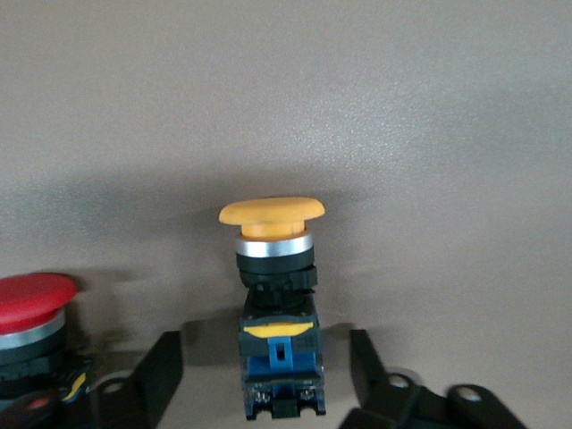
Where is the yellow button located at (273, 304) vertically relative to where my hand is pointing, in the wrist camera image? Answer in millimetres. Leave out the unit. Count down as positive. -32
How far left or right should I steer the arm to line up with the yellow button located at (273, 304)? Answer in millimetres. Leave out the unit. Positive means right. 5
